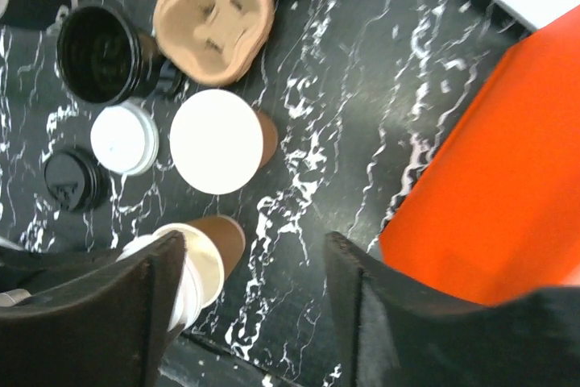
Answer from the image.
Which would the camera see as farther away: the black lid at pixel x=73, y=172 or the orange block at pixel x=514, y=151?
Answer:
the black lid
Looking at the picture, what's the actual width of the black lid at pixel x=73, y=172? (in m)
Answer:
0.083 m
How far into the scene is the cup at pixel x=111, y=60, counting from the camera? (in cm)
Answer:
37.0 cm
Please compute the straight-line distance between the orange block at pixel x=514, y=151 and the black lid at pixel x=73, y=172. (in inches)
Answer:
18.4 in
